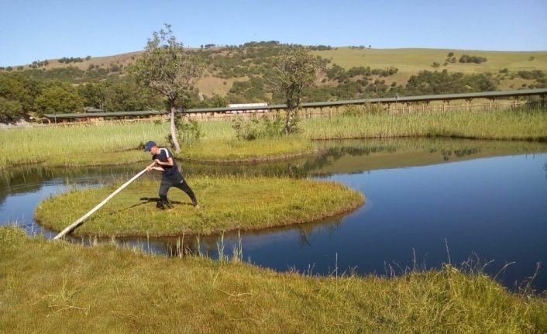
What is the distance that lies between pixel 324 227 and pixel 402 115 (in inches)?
1173

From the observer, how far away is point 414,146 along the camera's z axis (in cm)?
2950

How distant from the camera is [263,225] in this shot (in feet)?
37.3

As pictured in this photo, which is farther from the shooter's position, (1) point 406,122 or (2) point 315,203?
(1) point 406,122

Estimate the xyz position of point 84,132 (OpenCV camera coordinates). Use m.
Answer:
(-16.52, -2.99, 35.59)

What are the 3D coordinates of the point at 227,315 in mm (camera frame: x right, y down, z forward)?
(-619, 1999, 5461)

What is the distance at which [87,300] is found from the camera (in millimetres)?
5961

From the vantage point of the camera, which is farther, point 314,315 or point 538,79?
point 538,79

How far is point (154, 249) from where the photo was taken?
32.7 feet

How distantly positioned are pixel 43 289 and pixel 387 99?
5001 centimetres

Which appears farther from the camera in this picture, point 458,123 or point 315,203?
point 458,123

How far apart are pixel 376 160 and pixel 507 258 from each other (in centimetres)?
1521

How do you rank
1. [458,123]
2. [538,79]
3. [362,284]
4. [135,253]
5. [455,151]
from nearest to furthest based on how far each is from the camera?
1. [362,284]
2. [135,253]
3. [455,151]
4. [458,123]
5. [538,79]

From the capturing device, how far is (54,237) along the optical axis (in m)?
10.2

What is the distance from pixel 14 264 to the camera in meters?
7.55

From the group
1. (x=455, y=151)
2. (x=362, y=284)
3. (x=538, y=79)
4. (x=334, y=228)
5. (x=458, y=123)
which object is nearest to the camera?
(x=362, y=284)

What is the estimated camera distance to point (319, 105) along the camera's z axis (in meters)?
57.2

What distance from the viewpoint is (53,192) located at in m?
17.3

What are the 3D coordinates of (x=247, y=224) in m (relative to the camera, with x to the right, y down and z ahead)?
(-0.72, 1.59, 11.30)

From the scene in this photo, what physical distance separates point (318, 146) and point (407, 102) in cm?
2737

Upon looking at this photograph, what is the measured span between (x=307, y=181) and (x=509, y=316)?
1081cm

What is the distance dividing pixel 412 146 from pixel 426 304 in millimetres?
25343

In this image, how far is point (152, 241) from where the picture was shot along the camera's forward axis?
1058 centimetres
